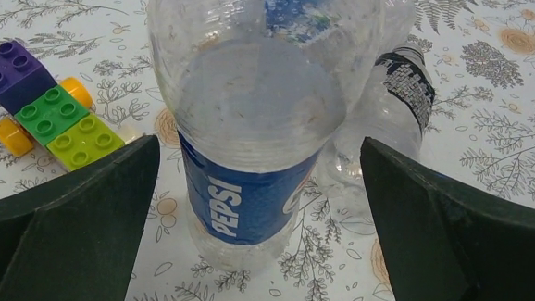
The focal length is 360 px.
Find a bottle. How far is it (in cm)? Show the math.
Location: (391, 112)
Edge pixels: (352, 112), (418, 152)
Span in pixels = sqrt((418 - 352)**2 + (152 - 112)**2) = 77 px
Real span ~ 5.0 cm
Depth = focal length * real span / span in pixels = 360 * 5.0 / 77 = 23.4 cm
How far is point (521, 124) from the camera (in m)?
0.313
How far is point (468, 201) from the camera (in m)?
0.084
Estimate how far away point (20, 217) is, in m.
0.069
